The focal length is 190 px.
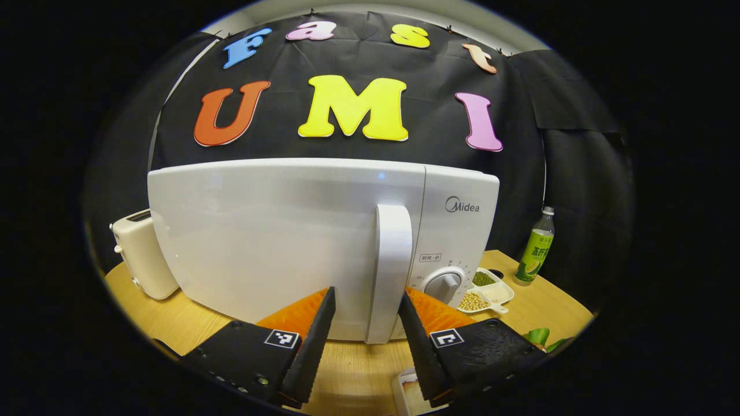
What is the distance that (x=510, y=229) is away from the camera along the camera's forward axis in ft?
1.973

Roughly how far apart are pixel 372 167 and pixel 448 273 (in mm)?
114

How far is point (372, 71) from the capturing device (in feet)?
1.579

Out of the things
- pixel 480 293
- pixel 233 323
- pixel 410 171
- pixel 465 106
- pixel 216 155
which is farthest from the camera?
pixel 465 106

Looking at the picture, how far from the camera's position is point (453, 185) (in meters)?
0.121

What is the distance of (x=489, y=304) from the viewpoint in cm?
22.8

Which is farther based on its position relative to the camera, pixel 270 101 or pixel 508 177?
pixel 508 177

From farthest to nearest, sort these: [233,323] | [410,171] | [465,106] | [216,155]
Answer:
[465,106], [216,155], [410,171], [233,323]

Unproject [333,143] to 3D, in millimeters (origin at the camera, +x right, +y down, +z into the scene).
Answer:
(-104, -231, 519)

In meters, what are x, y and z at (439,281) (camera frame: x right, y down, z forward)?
(0.060, 0.067, 0.137)

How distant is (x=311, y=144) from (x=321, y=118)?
105mm

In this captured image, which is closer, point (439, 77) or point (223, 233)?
point (223, 233)

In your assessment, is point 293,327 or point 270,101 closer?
point 293,327

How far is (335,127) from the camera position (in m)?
0.512

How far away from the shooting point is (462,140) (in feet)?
1.760

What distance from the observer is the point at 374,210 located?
0.122 m

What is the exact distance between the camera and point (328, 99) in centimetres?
48.8

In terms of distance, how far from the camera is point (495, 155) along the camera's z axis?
21.59 inches

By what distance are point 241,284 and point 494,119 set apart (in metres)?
0.891

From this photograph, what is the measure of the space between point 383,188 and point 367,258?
0.060m

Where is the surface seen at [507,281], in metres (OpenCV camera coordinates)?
(0.322, 0.183, 0.306)

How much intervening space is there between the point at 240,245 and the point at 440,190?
166mm

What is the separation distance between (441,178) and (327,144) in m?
0.479
